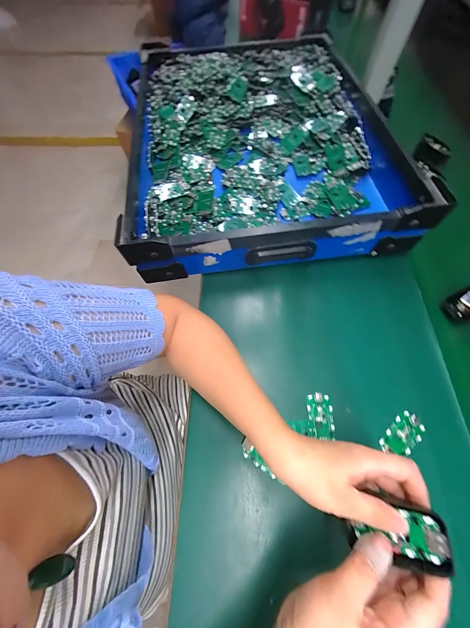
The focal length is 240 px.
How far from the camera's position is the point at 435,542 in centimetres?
17.9

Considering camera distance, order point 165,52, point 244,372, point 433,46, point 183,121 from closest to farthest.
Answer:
point 244,372, point 183,121, point 165,52, point 433,46

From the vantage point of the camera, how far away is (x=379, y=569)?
7.16 inches

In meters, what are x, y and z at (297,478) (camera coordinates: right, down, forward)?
(0.052, 0.137, 0.201)

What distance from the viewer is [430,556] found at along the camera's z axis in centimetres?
18.2

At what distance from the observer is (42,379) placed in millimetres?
160

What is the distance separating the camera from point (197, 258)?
35.6 centimetres

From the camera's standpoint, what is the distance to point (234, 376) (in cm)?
25.3

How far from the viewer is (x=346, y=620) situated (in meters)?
0.162

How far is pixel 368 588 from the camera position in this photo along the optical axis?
0.173 m

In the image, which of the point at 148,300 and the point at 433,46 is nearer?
the point at 148,300

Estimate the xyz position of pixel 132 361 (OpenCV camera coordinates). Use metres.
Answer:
(-0.099, 0.046, 0.232)

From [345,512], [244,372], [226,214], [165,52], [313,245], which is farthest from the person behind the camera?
[165,52]

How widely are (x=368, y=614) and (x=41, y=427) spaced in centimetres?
26.0

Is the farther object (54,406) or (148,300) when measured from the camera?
(148,300)

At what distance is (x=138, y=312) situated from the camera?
0.236m

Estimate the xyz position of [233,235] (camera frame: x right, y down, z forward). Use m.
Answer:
(-0.003, -0.104, 0.322)

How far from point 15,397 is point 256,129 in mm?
653

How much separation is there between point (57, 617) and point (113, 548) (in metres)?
0.046

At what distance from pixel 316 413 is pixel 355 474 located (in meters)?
0.115

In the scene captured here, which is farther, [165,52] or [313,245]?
[165,52]

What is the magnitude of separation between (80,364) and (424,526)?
291 millimetres

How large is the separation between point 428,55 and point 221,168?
41.93 inches
